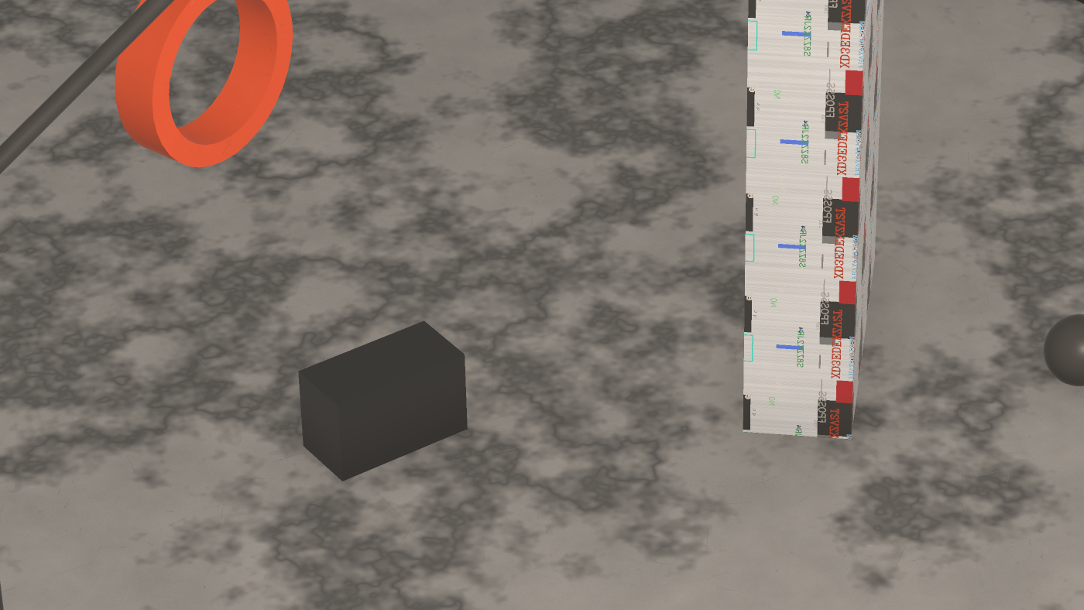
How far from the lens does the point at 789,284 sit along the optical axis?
6.606 ft

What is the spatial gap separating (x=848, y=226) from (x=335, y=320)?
33.6 cm

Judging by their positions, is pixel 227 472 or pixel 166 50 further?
pixel 227 472

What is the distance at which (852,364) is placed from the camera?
203.6cm

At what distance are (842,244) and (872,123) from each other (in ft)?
0.34

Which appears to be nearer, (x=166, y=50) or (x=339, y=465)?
(x=166, y=50)

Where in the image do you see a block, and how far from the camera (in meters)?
[383,400], 2.033 meters

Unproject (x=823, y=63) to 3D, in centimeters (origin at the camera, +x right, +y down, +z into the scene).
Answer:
(14.3, -12.3, 193.5)

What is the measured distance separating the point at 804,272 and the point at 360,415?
0.25m

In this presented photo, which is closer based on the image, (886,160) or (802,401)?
(802,401)

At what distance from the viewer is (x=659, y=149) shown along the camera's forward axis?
2.32 m

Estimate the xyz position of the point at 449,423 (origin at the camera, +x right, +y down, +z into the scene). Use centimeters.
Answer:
(-5.0, 6.5, 207.0)

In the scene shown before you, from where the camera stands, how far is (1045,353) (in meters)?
2.09

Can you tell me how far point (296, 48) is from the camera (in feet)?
7.96

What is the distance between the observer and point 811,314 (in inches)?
79.61

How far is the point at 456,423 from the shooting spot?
2073 millimetres

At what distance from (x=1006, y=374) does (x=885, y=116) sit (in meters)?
0.28

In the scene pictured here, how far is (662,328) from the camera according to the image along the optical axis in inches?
84.91
